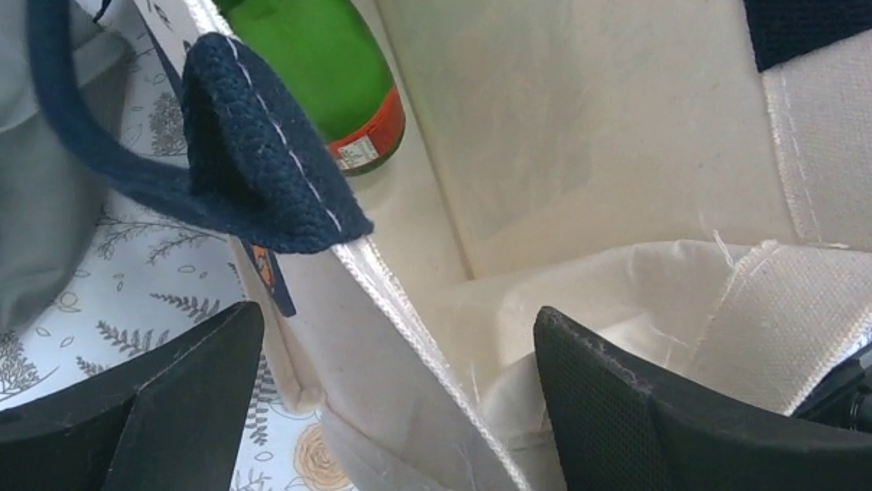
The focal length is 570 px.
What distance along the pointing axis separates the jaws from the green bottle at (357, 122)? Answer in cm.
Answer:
14.6cm
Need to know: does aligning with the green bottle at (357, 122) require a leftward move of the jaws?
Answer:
yes
